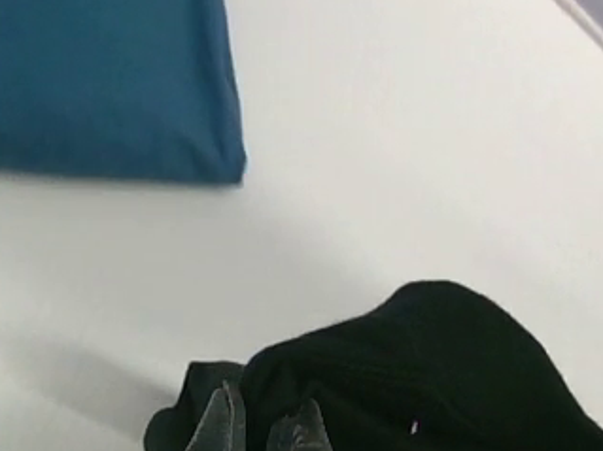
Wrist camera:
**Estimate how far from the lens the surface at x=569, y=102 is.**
Its depth is about 58.1 centimeters.

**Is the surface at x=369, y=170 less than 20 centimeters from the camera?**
no

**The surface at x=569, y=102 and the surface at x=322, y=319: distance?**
28.6 centimeters or so.

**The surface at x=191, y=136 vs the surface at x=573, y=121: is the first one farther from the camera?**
no

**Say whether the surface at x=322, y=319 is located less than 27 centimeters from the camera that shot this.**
no

